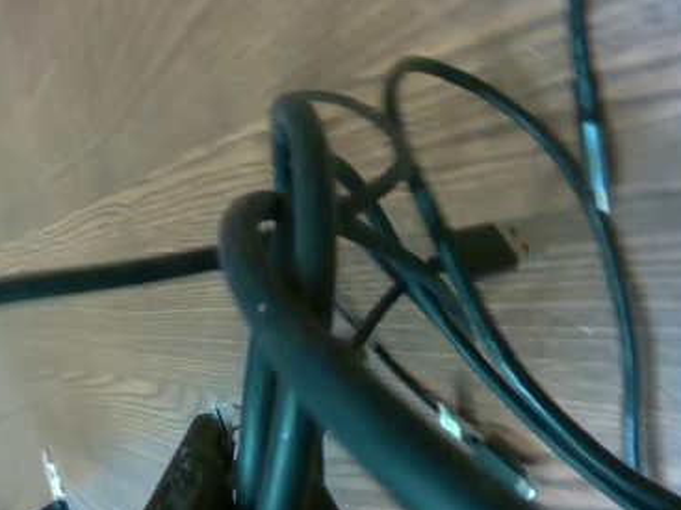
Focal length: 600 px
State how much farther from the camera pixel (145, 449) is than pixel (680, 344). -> 35 cm
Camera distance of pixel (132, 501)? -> 64 cm
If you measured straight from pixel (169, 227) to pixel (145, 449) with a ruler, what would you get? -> 27 cm
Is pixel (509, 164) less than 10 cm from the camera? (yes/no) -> no
